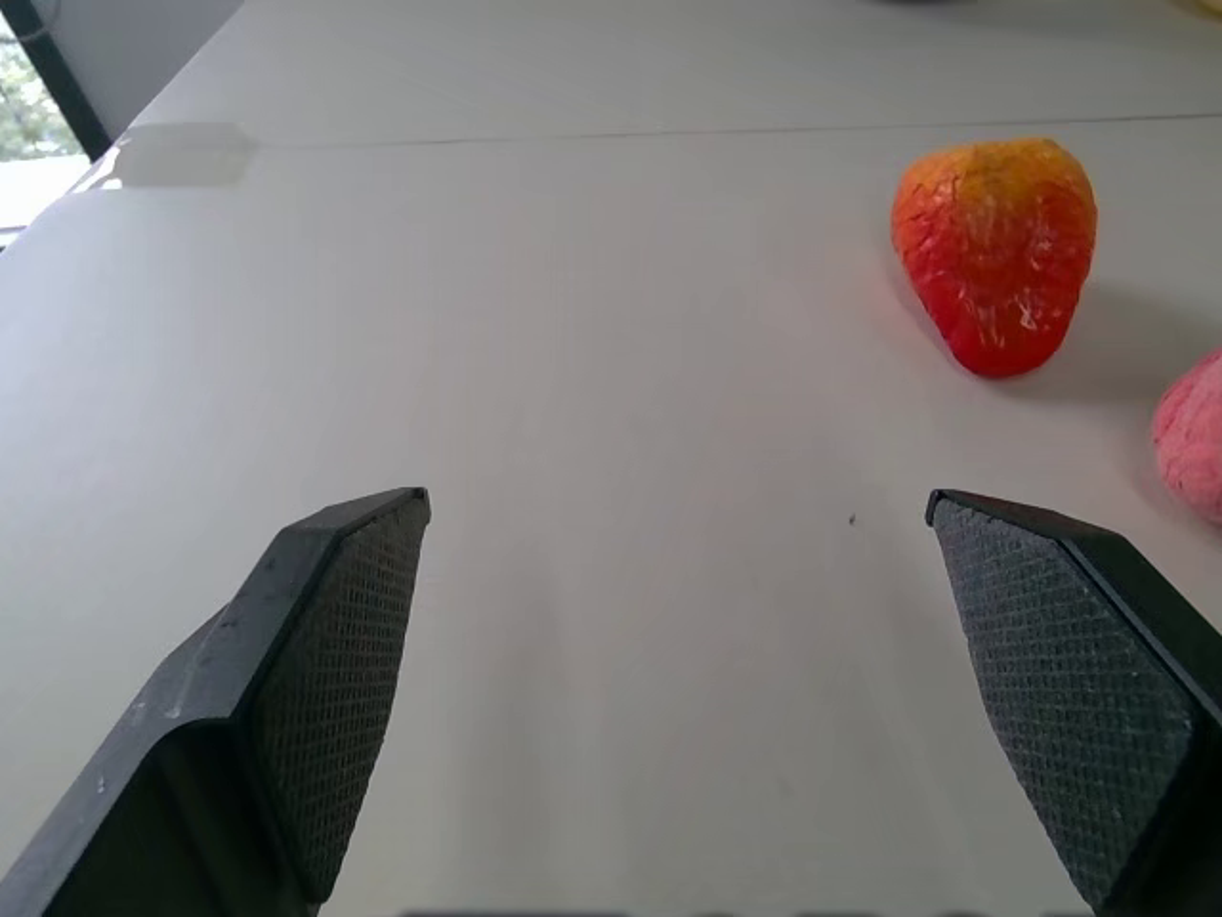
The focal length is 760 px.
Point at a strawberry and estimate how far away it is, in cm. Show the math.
Pixel: (995, 245)
Endpoints: (981, 144), (1019, 374)
Span in pixels = √((1019 − 981)² + (374 − 144)²) = 233 px
Actual span ≈ 6.5 cm
Distance from the camera = focal length × actual span ÷ span in pixels = 760 × 6.5 ÷ 233 = 21.2 cm
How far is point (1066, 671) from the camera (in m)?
0.072
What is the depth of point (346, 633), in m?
0.075
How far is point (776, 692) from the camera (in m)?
0.147
